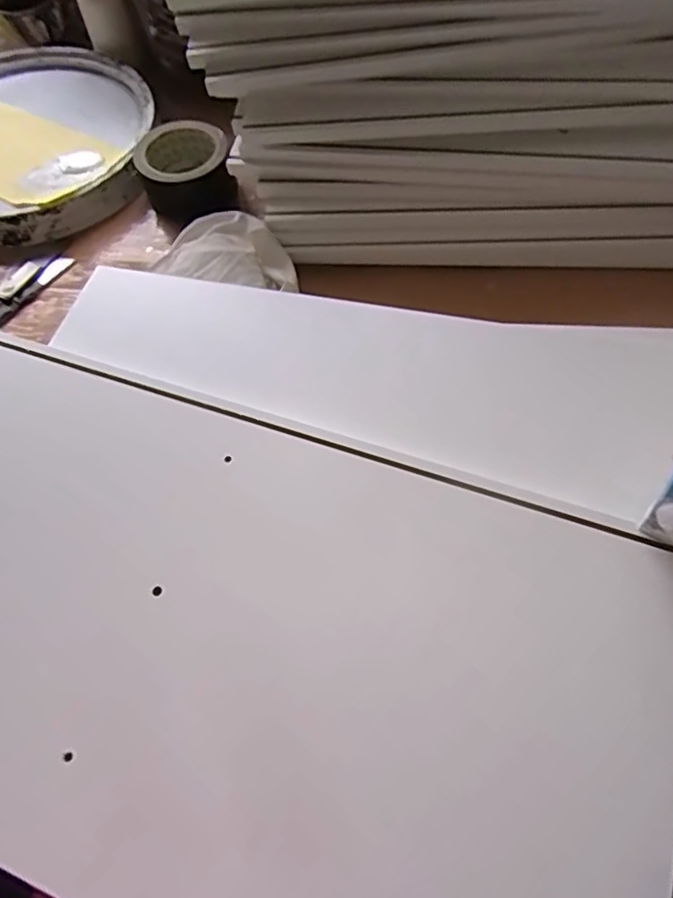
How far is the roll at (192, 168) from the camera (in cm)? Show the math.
Endpoints: (170, 121), (203, 216)
Physical size ≈ 10.9 cm
Size in the image = √((203 - 170)² + (216 - 121)²) = 101 px
Focal length ≈ 590 px
Depth = focal length × physical size / size in the image = 590 × 10.9 / 101 = 63.7 cm
